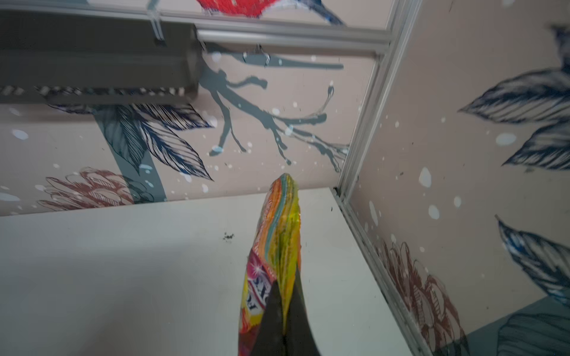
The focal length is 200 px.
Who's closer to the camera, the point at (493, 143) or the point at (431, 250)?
The point at (493, 143).
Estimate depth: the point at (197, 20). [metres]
0.339 meters.
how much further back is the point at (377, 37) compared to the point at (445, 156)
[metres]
0.073 meters.
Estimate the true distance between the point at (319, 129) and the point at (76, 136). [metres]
0.590 meters.
